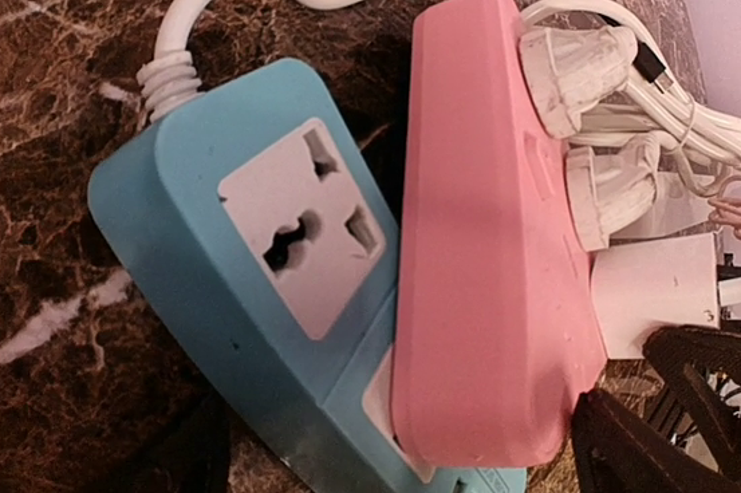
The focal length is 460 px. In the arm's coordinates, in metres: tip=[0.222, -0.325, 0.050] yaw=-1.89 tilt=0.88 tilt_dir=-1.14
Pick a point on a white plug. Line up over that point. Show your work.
White plug: at (574, 68)
Spot straight below the gripper: (408, 422)
Offset right in the image ~ 0.043 m
Offset up in the image ~ 0.086 m
Image right, in the arm's axes = (cos(yaw), sin(yaw)) = (cos(-1.89), sin(-1.89)) = (-0.314, -0.949)
Image up, in the arm's axes = (-sin(yaw), cos(yaw)) = (0.949, -0.314)
Move = offset right * image right + offset up * image up = 0.043 * (-0.314, -0.949) + 0.086 * (0.949, -0.314) = (0.068, -0.068) m
Goal = tip + move = (0.222, -0.325) + (0.068, -0.068) = (0.290, -0.393) m
Distance to move = sqrt(0.068**2 + (-0.068)**2) = 0.096 m
Lined up already (within 0.02 m)? 0.096 >= 0.02, so no
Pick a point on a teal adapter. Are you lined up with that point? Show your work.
Teal adapter: at (243, 213)
Spot straight below the gripper: (408, 422)
Offset right in the image ~ -0.038 m
Offset up in the image ~ 0.045 m
Image right, in the arm's axes = (cos(yaw), sin(yaw)) = (cos(-1.89), sin(-1.89)) = (-0.314, -0.949)
Image up, in the arm's axes = (-sin(yaw), cos(yaw)) = (0.949, -0.314)
Move = offset right * image right + offset up * image up = -0.038 * (-0.314, -0.949) + 0.045 * (0.949, -0.314) = (0.055, 0.022) m
Goal = tip + move = (0.222, -0.325) + (0.055, 0.022) = (0.277, -0.303) m
Distance to move = sqrt(0.055**2 + 0.022**2) = 0.059 m
Lined up (within 0.02 m)? 0.059 >= 0.02, so no
